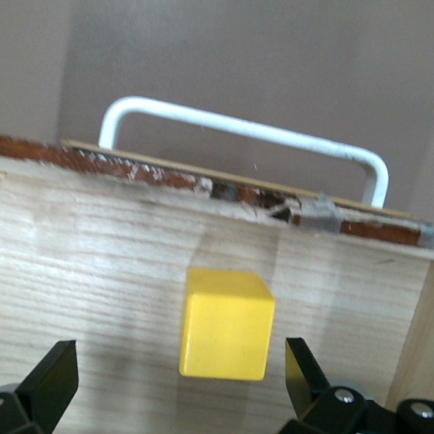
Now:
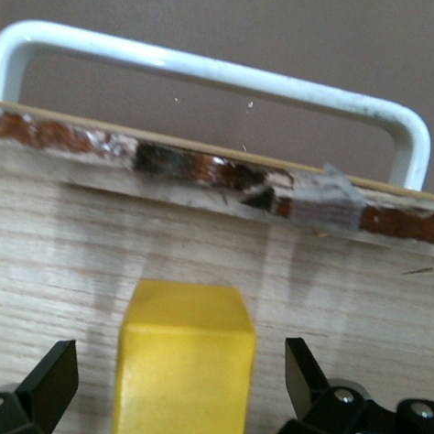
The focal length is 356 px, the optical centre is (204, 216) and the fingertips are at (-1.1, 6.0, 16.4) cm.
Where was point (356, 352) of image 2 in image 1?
[341, 320]
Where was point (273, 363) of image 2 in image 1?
[280, 328]
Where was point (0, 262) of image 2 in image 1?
[89, 254]
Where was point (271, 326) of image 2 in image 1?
[280, 301]
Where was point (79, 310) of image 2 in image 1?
[143, 290]
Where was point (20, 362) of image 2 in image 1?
[100, 327]
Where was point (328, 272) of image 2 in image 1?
[321, 262]
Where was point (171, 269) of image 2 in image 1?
[210, 260]
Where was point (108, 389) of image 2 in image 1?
[162, 347]
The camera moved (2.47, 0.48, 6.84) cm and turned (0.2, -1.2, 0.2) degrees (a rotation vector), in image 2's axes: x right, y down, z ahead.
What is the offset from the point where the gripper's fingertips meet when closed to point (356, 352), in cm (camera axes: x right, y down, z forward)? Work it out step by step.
Same point in image 1: (341, 320)
Lens distortion: small
With the camera's turn undone = (341, 320) rotated by (-0.2, 1.2, -0.2) degrees = (350, 322)
Parallax in y = 322 - 352 = -30 px
Pixels from centre = 322 - 216 = 106 px
Depth = (focal length * move down - pixels from centre * move ahead) / parallax = (356 * 0.48 - 106 * 6.84) / (-30) = (170.88 - 725.04) / (-30) = -554.16 / (-30) = 18.5 cm
Right of the camera = (x - centre x) * depth / focal length = (356 - 204) * 18.5 / 356 = 7.9 cm
Down from the camera = (y - centre y) * depth / focal length = (352 - 216) * 18.5 / 356 = 7.1 cm
Offset = (right, down, depth) - fingertips = (7.9, 7.1, 18.5) - (-1.1, 6.0, 16.4) = (9.0, 1.1, 2.1) cm
Between the fingers? no
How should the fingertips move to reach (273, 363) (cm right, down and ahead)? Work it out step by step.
Same point in image 1: (280, 328)
Lens distortion: small
With the camera's turn undone = (280, 328) rotated by (-0.2, 1.2, -0.2) degrees = (288, 330)
Parallax in y = 330 - 363 = -33 px
Pixels from centre = 330 - 216 = 114 px
Depth = (focal length * move down - pixels from centre * move ahead) / parallax = (356 * 0.48 - 114 * 6.84) / (-33) = (170.88 - 779.76) / (-33) = -608.88 / (-33) = 18.5 cm
Right of the camera = (x - centre x) * depth / focal length = (273 - 204) * 18.5 / 356 = 3.6 cm
Down from the camera = (y - centre y) * depth / focal length = (363 - 216) * 18.5 / 356 = 7.6 cm
Offset = (right, down, depth) - fingertips = (3.6, 7.6, 18.5) - (-1.1, 6.0, 16.4) = (4.7, 1.6, 2.1) cm
Between the fingers? no
